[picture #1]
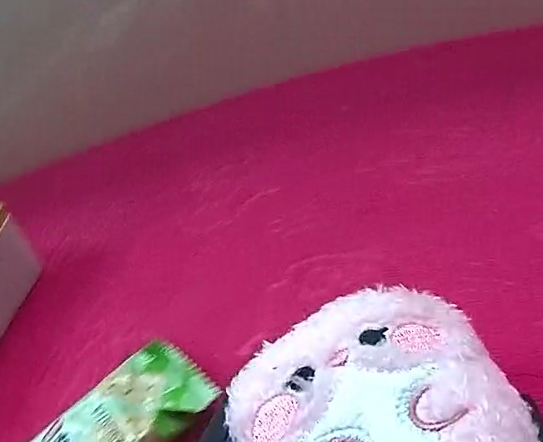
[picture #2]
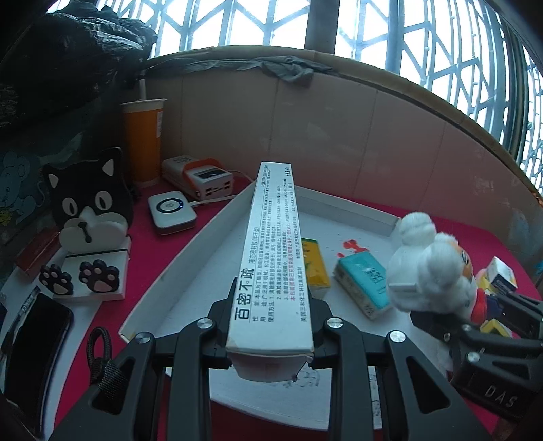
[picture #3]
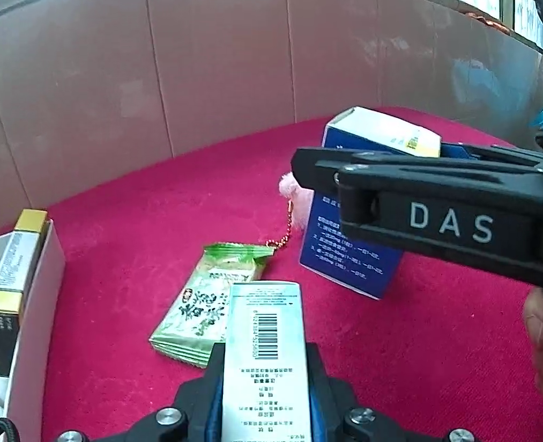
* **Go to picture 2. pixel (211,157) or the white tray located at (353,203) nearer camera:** The white tray located at (353,203).
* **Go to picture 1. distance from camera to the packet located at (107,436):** 155 millimeters.
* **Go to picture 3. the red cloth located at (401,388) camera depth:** 134 millimeters.
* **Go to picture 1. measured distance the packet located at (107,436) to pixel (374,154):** 167 millimeters.
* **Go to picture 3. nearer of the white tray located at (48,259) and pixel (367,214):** Pixel (367,214).
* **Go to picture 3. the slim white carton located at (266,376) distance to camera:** 89 millimeters.
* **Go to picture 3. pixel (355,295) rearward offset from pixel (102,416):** 63 millimeters.
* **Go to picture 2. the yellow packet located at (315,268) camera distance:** 194 millimeters.
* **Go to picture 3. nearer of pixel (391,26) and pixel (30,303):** Pixel (30,303).
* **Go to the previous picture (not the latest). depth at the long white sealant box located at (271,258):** 91 millimeters.
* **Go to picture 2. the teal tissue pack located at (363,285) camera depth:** 183 millimeters.
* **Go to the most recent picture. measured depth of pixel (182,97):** 384 millimeters.
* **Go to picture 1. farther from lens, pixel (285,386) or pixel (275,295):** Pixel (275,295).
